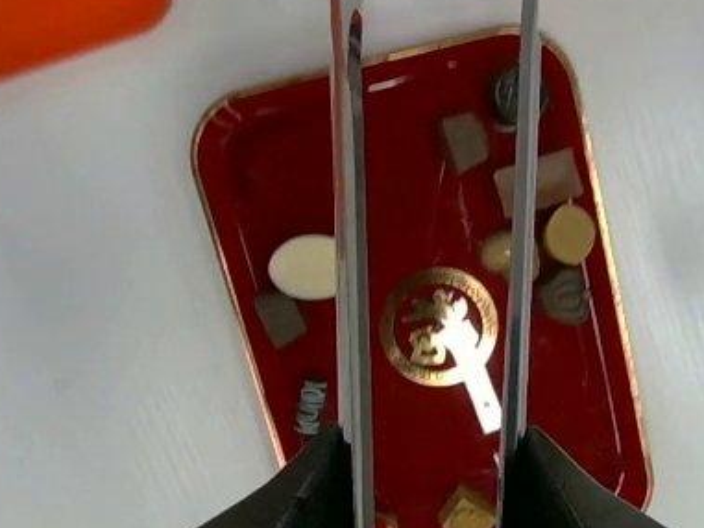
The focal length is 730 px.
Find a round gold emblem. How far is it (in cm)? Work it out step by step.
Pixel: (438, 327)
Endpoints: (397, 369), (481, 286)
Size in the image = √((481 - 397)² + (369 - 286)²) = 118 px
Real size ≈ 5.6 cm
Depth = focal length × real size / size in the image = 730 × 5.6 / 118 = 34.6 cm
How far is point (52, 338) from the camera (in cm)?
33.2
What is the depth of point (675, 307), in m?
0.349
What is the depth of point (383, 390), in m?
0.346
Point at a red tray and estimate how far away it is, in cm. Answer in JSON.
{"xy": [263, 143], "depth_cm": 32.1}
